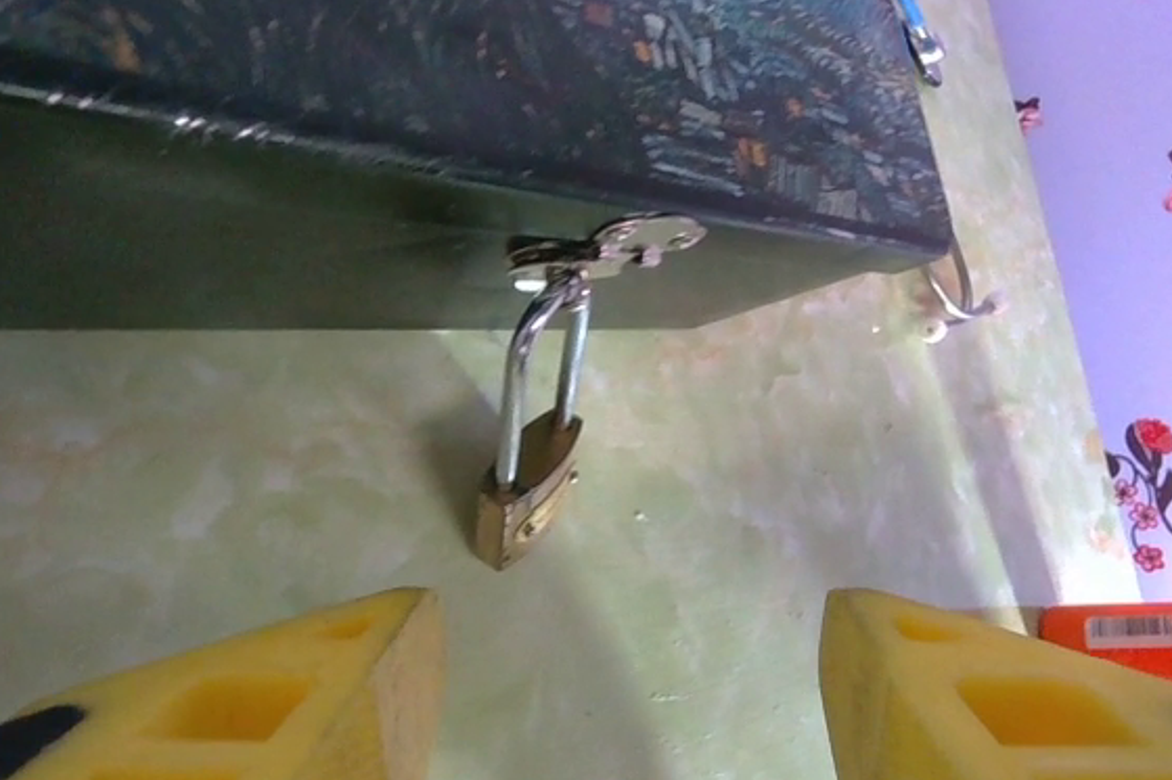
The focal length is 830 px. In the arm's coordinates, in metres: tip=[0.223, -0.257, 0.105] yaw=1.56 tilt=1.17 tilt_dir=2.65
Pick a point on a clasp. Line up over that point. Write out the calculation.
Clasp: pixel (605, 245)
Going straight down, the gripper lands at: (272, 618)
Gap right in the image ≈ 0.009 m
Gap up in the image ≈ 0.054 m
Image right, in the arm's axes = (cos(yaw), sin(yaw)) = (cos(1.56), sin(1.56)) = (0.011, 1.000)
Image up, in the arm's axes = (-sin(yaw), cos(yaw)) = (-1.000, 0.011)
Move = gap right × image right + gap up × image up = 0.009 × (0.011, 1.000) + 0.054 × (-1.000, 0.011) = (-0.054, 0.010) m
Goal = tip + move = (0.223, -0.257) + (-0.054, 0.010) = (0.169, -0.247) m
Length of the move = √((-0.054)² + 0.010²) = 0.055 m
Lined up before moving (within 0.02 m)? 0.055 ≥ 0.02, so no
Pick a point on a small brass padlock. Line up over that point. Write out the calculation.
Small brass padlock: pixel (528, 490)
Going straight down, the gripper lands at: (272, 618)
Gap right in the image ≈ 0.038 m
Gap up in the image ≈ 0.027 m
Image right, in the arm's axes = (cos(yaw), sin(yaw)) = (cos(1.56), sin(1.56)) = (0.011, 1.000)
Image up, in the arm's axes = (-sin(yaw), cos(yaw)) = (-1.000, 0.011)
Move = gap right × image right + gap up × image up = 0.038 × (0.011, 1.000) + 0.027 × (-1.000, 0.011) = (-0.027, 0.038) m
Goal = tip + move = (0.223, -0.257) + (-0.027, 0.038) = (0.196, -0.219) m
Length of the move = √((-0.027)² + 0.038²) = 0.047 m
Lined up before moving (within 0.02 m)? 0.047 ≥ 0.02, so no
